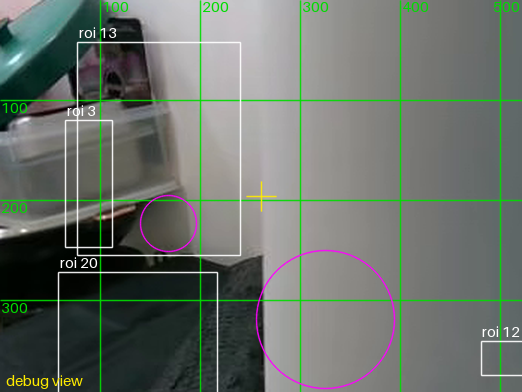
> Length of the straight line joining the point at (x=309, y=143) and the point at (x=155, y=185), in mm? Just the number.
1013
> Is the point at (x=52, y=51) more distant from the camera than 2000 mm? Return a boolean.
False
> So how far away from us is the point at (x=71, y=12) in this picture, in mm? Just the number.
938
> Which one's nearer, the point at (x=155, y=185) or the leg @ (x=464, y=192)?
leg @ (x=464, y=192)
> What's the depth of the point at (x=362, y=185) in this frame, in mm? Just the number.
65
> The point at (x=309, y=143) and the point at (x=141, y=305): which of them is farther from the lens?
point at (x=141, y=305)
